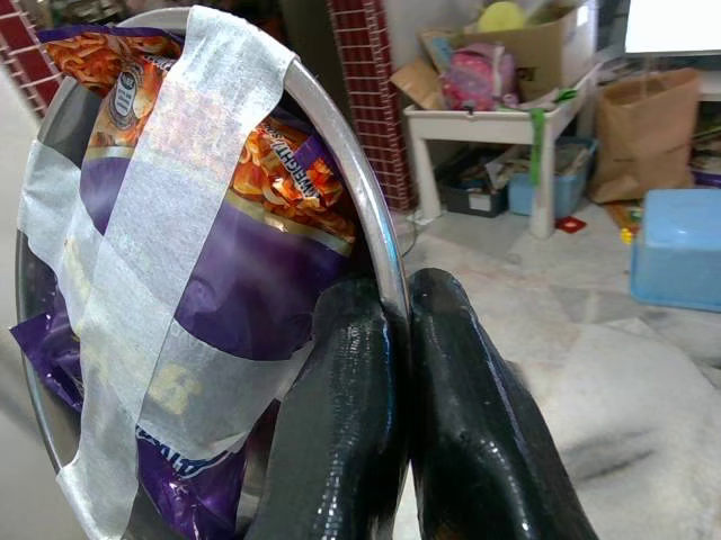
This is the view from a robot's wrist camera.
Distance of the surface at (259, 259) from camera < 7in? Reply YES or NO.
YES
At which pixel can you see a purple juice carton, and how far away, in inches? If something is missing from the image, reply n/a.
n/a
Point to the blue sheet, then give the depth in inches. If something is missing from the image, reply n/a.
n/a
